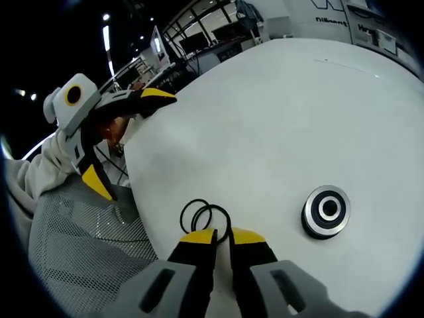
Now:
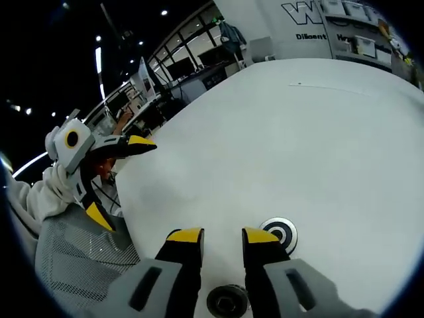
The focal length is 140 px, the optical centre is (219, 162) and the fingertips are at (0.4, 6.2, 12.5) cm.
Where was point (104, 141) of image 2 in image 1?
[112, 97]
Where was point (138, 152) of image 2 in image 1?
[152, 109]
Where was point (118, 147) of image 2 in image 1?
[129, 102]
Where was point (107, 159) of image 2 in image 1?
[115, 120]
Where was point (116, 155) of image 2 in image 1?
[126, 113]
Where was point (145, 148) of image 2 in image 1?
[162, 101]
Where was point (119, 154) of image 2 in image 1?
[129, 111]
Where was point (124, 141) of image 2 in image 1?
[136, 93]
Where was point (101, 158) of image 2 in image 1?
[108, 118]
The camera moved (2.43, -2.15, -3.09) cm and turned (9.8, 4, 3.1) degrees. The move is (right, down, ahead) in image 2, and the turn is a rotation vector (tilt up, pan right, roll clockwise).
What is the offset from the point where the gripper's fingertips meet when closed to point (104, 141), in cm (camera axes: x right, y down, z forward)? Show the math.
Match in image 1: (112, 97)
Lens distortion: too large to triangulate
Estimated depth ≈ 18.0 cm
Right of the camera ≈ -19.9 cm
Down from the camera ≈ -3.7 cm
Offset = (right, down, depth) − fingertips = (-19.9, -3.7, 18.0) − (0.4, 6.2, 12.5) = (-20.3, -9.9, 5.5) cm
Would the fingertips close on that exact spot? no
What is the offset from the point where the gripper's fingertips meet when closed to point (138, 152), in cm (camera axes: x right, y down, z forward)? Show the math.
Match in image 1: (152, 109)
Lens distortion: too large to triangulate
Estimated depth ≈ 19.9 cm
Right of the camera ≈ -13.1 cm
Down from the camera ≈ -1.6 cm
Offset = (right, down, depth) − fingertips = (-13.1, -1.6, 19.9) − (0.4, 6.2, 12.5) = (-13.5, -7.8, 7.4) cm
Would the fingertips close on that exact spot? no
